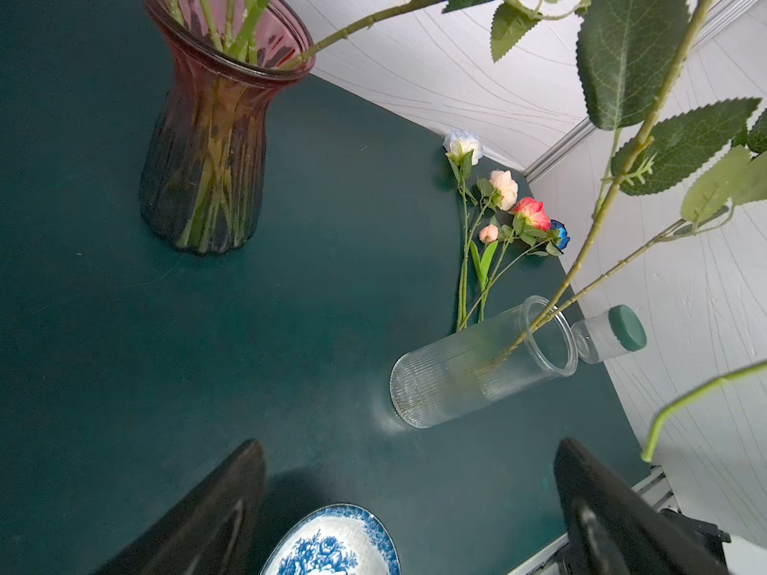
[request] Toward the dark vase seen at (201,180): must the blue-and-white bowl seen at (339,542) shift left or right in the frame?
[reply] Left
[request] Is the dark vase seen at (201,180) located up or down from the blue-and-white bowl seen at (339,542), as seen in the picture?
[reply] Up
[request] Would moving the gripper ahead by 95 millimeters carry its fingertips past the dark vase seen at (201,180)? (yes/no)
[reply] No
